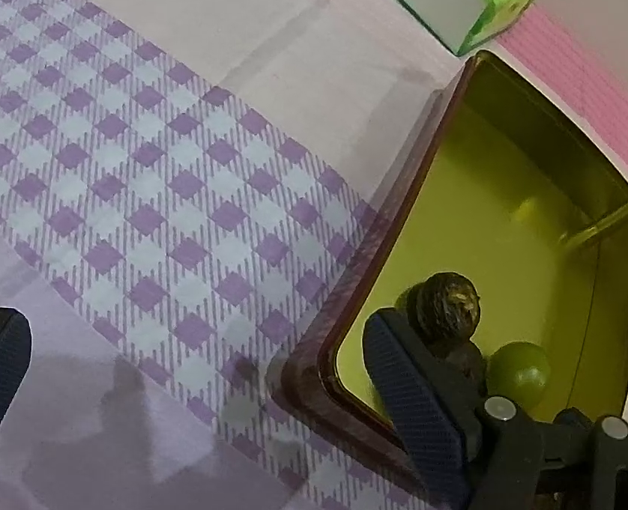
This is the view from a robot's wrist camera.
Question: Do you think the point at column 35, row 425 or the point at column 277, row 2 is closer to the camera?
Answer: The point at column 35, row 425

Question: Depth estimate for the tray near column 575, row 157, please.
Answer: 293mm

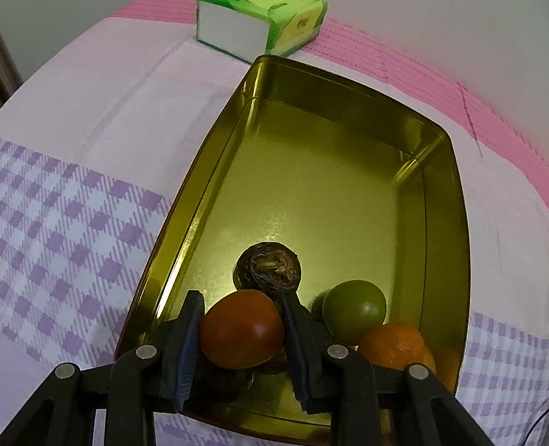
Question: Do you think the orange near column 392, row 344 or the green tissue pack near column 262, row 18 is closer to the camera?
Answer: The orange

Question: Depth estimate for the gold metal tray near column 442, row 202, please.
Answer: 194mm

